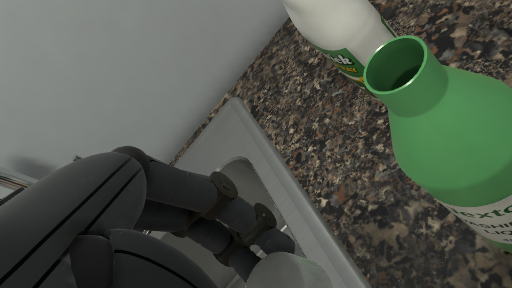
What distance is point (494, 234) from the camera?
0.756ft

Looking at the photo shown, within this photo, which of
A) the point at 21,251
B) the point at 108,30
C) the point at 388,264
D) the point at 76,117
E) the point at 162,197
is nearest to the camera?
the point at 21,251

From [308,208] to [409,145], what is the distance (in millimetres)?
241

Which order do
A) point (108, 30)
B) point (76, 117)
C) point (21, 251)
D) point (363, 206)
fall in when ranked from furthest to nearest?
point (76, 117) > point (108, 30) > point (363, 206) > point (21, 251)

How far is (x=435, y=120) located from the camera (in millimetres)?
163

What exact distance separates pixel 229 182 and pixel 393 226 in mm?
235

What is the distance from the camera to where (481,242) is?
0.945 ft

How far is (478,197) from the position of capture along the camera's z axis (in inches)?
7.35

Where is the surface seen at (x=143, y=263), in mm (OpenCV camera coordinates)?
(-22, 23, 76)

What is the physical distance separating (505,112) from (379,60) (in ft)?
0.189

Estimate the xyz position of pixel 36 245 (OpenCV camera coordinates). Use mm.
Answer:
(-38, 17, 68)

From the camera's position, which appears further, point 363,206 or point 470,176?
point 363,206

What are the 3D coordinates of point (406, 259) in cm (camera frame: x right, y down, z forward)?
(12.2, 9.3, 32.1)

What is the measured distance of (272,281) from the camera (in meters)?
0.146

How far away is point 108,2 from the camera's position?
504mm

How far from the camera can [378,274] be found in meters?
0.332

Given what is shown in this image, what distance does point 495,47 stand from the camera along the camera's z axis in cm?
34.4

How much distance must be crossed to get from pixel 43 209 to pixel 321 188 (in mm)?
357

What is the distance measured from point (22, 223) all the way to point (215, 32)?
53.3cm

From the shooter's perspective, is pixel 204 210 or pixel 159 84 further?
pixel 159 84

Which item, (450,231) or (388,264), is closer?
(450,231)

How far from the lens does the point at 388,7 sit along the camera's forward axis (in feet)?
1.502

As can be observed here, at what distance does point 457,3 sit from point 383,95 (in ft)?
0.995
